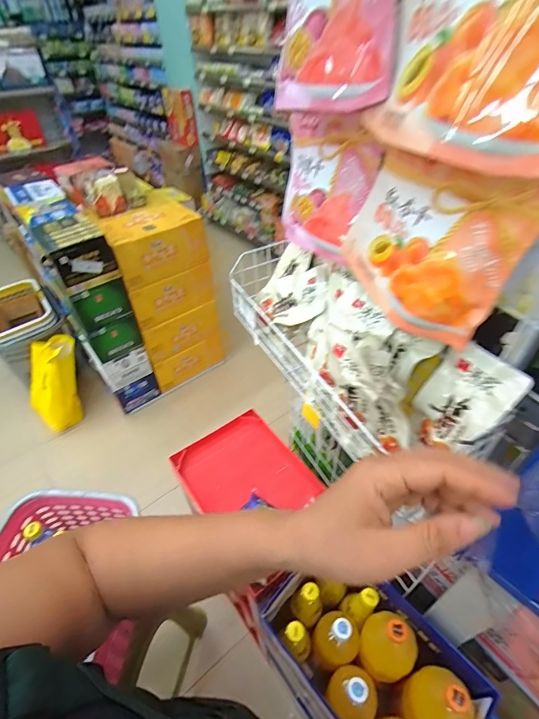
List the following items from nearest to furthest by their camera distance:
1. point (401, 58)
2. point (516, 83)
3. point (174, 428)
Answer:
point (516, 83), point (401, 58), point (174, 428)

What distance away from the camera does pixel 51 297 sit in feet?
5.878

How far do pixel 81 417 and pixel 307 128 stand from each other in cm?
179.7

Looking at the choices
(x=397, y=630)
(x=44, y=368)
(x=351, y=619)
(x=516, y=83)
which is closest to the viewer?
(x=516, y=83)

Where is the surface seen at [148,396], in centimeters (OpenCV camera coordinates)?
(-61.3, 18.7, 185.4)

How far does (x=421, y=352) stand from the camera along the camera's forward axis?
364 millimetres

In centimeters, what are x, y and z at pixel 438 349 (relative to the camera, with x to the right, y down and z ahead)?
(16.4, -1.0, 35.8)

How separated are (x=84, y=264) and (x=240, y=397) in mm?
967

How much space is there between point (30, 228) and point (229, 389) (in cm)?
111.7

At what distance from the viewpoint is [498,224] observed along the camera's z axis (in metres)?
0.257

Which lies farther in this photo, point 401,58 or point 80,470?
point 80,470

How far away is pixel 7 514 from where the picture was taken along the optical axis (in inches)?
30.87

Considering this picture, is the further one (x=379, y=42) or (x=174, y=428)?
(x=174, y=428)

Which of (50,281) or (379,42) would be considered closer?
(379,42)

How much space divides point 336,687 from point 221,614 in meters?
0.704

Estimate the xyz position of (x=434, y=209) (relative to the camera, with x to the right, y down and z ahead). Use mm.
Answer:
(130, -118, 289)

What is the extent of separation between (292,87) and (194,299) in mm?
1433

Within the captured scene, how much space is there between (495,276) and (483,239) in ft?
0.094

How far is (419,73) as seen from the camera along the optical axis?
0.796ft

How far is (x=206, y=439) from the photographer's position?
2.907 ft

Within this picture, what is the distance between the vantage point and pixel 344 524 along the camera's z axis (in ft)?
0.708

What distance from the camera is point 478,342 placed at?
33.5 cm

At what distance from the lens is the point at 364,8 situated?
0.269 metres
